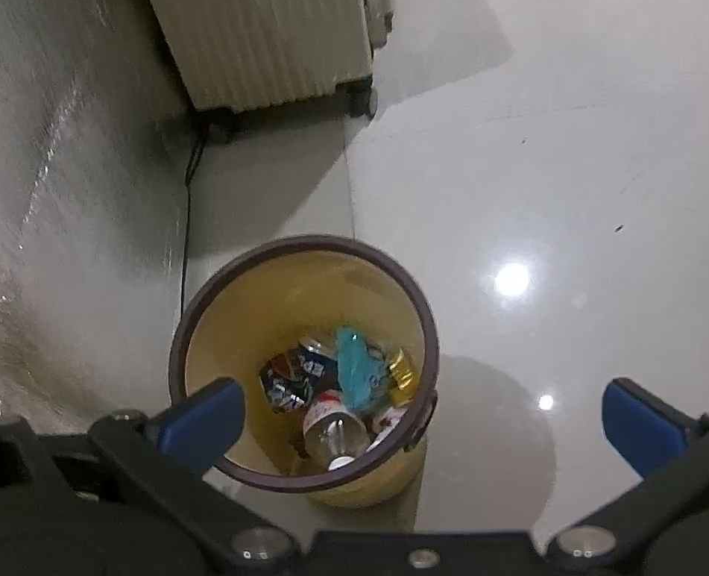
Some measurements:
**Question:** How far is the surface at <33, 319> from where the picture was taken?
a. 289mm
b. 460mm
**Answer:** b

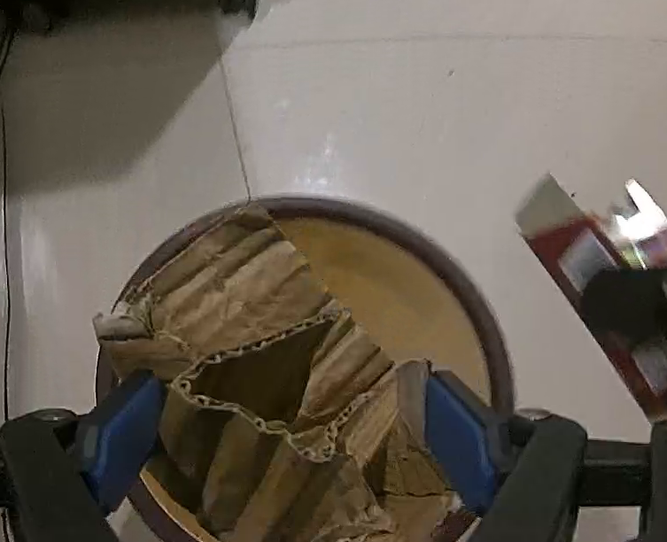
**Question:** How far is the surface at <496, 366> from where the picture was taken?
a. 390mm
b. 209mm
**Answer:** a

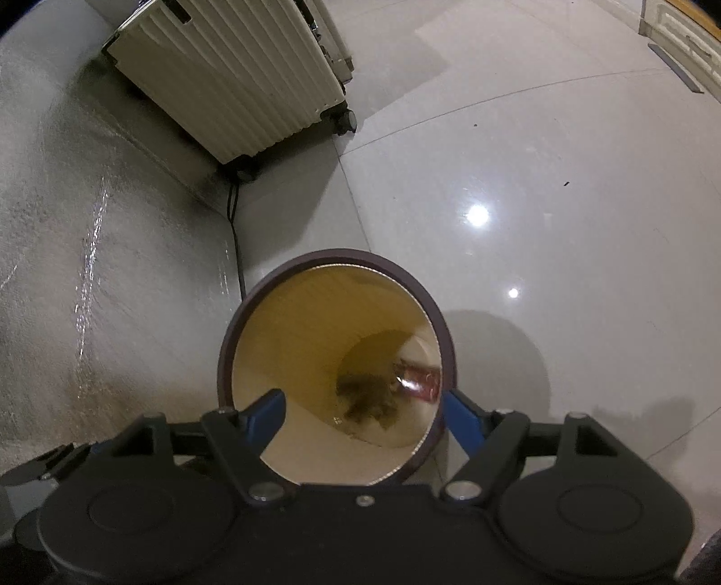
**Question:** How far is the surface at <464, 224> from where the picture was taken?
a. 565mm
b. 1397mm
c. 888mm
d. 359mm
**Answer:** a

